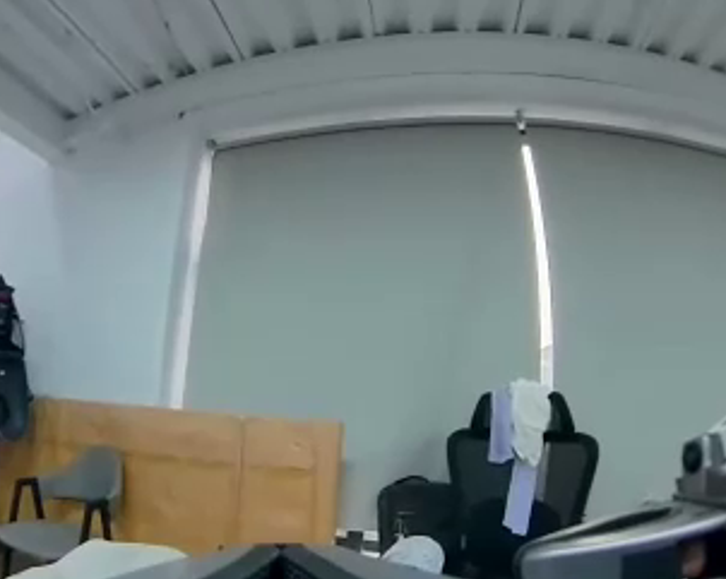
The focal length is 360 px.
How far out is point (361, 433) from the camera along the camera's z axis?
4.996ft

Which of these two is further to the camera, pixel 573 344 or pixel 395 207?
pixel 395 207

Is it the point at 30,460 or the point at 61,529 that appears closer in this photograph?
the point at 61,529

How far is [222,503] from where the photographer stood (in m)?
1.220

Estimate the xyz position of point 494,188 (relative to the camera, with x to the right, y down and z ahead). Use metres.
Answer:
(0.648, -0.502, 1.827)

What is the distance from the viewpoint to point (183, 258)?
5.676ft

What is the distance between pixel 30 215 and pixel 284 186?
1.859 metres

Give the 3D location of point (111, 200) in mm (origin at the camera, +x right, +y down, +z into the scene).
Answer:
(-1436, -591, 1821)

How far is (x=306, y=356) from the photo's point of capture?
1630 millimetres

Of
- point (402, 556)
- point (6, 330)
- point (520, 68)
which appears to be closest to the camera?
point (402, 556)

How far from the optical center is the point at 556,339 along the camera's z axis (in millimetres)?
1597

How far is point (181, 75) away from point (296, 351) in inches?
70.83

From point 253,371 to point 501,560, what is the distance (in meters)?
1.288

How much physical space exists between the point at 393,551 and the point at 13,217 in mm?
3149

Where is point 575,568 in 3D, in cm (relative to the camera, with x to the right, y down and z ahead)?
(11.4, 12.9, 14.2)

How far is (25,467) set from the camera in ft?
4.122

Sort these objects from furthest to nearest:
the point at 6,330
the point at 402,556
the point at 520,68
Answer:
the point at 520,68, the point at 6,330, the point at 402,556

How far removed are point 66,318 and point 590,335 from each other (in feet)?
8.807

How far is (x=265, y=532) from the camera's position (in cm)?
117.5

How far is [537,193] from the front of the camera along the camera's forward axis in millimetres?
1811

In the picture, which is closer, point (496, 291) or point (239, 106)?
point (496, 291)

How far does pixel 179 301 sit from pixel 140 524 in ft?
3.641

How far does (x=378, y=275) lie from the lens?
1730 mm
